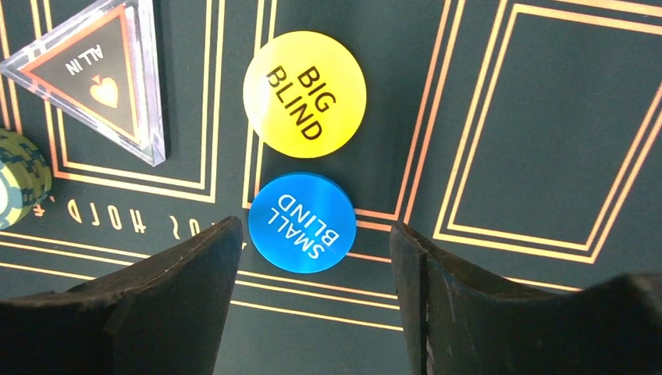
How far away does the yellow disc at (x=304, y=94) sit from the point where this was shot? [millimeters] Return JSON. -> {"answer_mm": 135}
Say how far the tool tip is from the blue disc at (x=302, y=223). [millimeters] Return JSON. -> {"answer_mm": 7}
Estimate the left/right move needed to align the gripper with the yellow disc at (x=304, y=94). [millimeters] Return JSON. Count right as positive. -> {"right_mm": -3}
